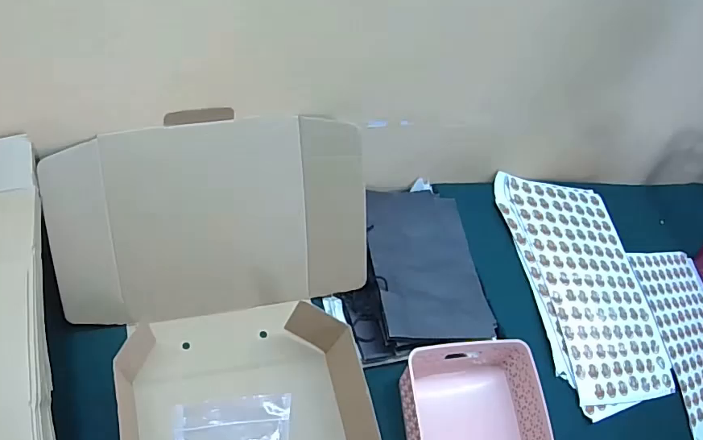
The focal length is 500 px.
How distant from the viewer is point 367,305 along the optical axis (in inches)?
30.89

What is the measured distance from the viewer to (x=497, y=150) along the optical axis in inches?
39.23

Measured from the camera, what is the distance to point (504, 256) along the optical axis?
0.941 m

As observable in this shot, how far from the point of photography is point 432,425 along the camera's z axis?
69.7cm

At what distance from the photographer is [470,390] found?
2.494 feet

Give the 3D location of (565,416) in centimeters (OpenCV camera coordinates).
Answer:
(38.6, 30.3, 74.3)

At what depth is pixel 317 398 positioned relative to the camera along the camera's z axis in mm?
719

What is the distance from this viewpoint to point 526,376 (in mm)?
756

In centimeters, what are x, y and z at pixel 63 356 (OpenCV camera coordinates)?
(-41.4, 19.1, 60.8)

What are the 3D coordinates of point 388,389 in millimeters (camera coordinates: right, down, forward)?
(65, 259, 744)

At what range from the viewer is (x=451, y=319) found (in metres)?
0.805

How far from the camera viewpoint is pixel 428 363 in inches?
28.30
